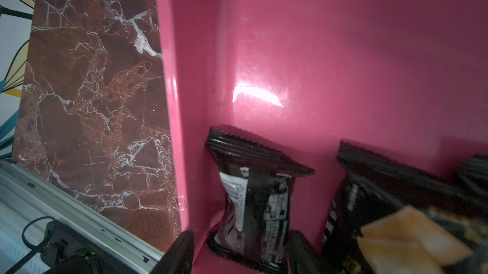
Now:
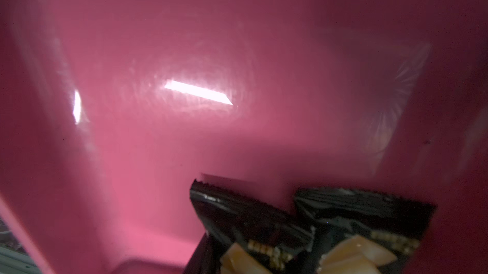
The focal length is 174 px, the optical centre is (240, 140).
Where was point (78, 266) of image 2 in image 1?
[197, 219]
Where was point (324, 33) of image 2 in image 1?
out of view
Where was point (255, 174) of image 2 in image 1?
[401, 145]
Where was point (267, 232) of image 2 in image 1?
moved
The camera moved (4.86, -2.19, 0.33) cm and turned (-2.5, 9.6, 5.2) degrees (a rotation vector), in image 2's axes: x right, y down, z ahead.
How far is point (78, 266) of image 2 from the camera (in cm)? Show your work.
In image 1: (197, 219)
Lens distortion: small, but non-square pixels can throw off triangulation
Depth by eye ≈ 9.2 cm
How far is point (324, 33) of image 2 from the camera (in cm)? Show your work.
In image 1: out of view, so can't triangulate
Depth by eye ≈ 5.6 cm
